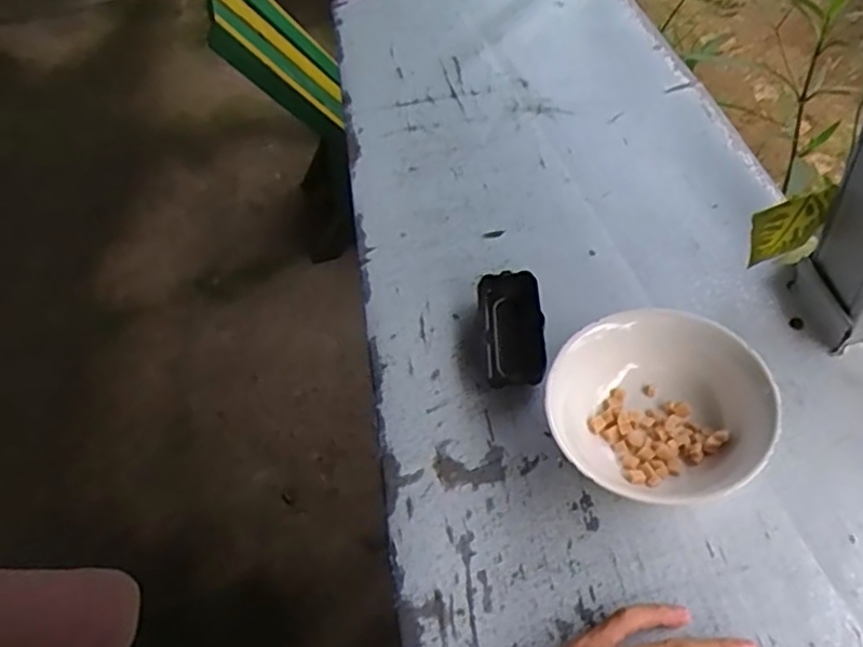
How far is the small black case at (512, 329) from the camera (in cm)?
56.6
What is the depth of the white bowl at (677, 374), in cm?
48.4
